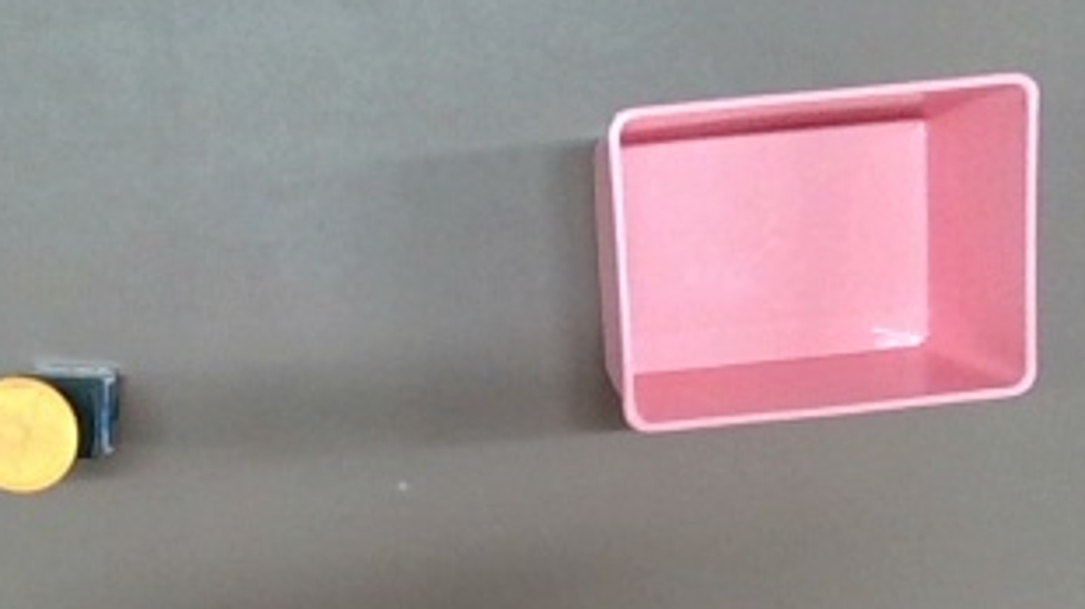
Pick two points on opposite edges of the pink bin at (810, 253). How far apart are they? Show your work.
Real span ≈ 15.2 cm
Edges: (602, 273), (1034, 234)
Span in pixels = √((1034 − 602)² + (273 − 234)²) = 434 px
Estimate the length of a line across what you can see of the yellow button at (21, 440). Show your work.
Real span ≈ 3.8 cm
Edges: (21, 376), (21, 491)
Span in pixels = 491 − 376 = 115 px
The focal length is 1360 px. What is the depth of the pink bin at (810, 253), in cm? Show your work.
Distance from the camera = focal length × real span / span in pixels = 1360 × 15.2 / 434 = 47.6 cm
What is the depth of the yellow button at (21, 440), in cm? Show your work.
Distance from the camera = focal length × real span / span in pixels = 1360 × 3.8 / 115 = 44.9 cm
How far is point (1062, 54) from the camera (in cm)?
51.4
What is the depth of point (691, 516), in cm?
54.7
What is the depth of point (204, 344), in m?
0.526
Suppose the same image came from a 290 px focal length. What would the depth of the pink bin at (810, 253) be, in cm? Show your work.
Distance from the camera = focal length × real span / span in pixels = 290 × 15.2 / 434 = 10.2 cm
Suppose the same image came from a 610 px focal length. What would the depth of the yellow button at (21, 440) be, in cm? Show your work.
Distance from the camera = focal length × real span / span in pixels = 610 × 3.8 / 115 = 20.2 cm
